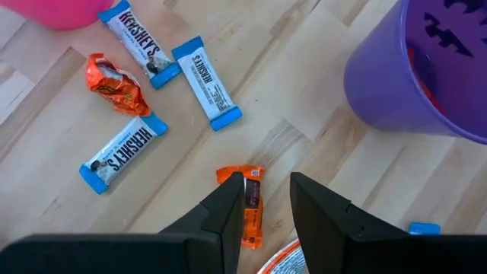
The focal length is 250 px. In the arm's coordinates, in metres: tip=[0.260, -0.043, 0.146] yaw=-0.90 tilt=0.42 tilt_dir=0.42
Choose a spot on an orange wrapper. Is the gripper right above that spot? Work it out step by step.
Orange wrapper: pixel (110, 82)
Where the gripper would land: (239, 166)
Offset right in the image ≈ -0.122 m
Offset up in the image ≈ 0.081 m
Image right, in the arm's axes = (cos(yaw), sin(yaw)) = (cos(-0.90), sin(-0.90)) = (0.622, -0.783)
Image up, in the arm's axes = (-sin(yaw), cos(yaw)) = (0.783, 0.622)
Move = offset right × image right + offset up × image up = -0.122 × (0.622, -0.783) + 0.081 × (0.783, 0.622) = (-0.012, 0.146) m
New position = tip + move = (0.260, -0.043) + (-0.012, 0.146) = (0.248, 0.103) m
Length of the move = √((-0.012)² + 0.146²) = 0.146 m
Lined up (within 0.02 m)? 0.146 ≥ 0.02, so no
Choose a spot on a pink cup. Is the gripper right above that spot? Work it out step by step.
Pink cup: pixel (62, 14)
Where the gripper would land: (239, 166)
Offset right in the image ≈ -0.166 m
Offset up in the image ≈ 0.142 m
Image right, in the arm's axes = (cos(yaw), sin(yaw)) = (cos(-0.90), sin(-0.90)) = (0.622, -0.783)
Image up, in the arm's axes = (-sin(yaw), cos(yaw)) = (0.783, 0.622)
Move = offset right × image right + offset up × image up = -0.166 × (0.622, -0.783) + 0.142 × (0.783, 0.622) = (0.008, 0.218) m
New position = tip + move = (0.260, -0.043) + (0.008, 0.218) = (0.268, 0.175) m
Length of the move = √(0.008² + 0.218²) = 0.218 m
Lined up (within 0.02 m)? 0.218 ≥ 0.02, so no
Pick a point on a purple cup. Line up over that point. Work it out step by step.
Purple cup: pixel (440, 25)
Where the gripper would land: (239, 166)
Offset right in the image ≈ 0.200 m
Offset up in the image ≈ 0.140 m
Image right, in the arm's axes = (cos(yaw), sin(yaw)) = (cos(-0.90), sin(-0.90)) = (0.622, -0.783)
Image up, in the arm's axes = (-sin(yaw), cos(yaw)) = (0.783, 0.622)
Move = offset right × image right + offset up × image up = 0.200 × (0.622, -0.783) + 0.140 × (0.783, 0.622) = (0.234, -0.070) m
New position = tip + move = (0.260, -0.043) + (0.234, -0.070) = (0.494, -0.113) m
Length of the move = √(0.234² + (-0.070)²) = 0.244 m
Already lined up (within 0.02 m)? 0.244 ≥ 0.02, so no
